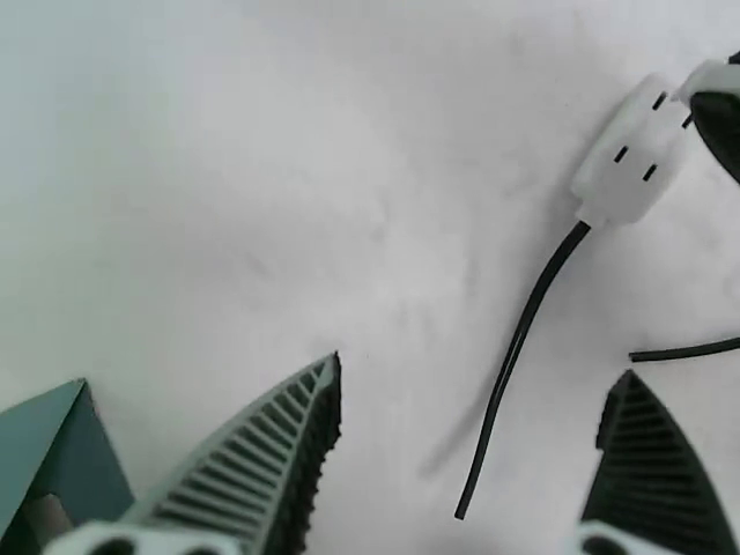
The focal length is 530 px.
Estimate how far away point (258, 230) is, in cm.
21.6
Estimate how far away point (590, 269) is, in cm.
19.9
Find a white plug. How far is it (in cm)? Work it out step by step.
Position in the image: (630, 167)
Edge pixels: (602, 134), (669, 182)
Apparent size = √((669 - 602)² + (182 - 134)²) = 82 px
Real size ≈ 3.0 cm
Distance from the camera = focal length × real size / apparent size = 530 × 3.0 / 82 = 19.4 cm
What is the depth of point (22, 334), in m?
0.240
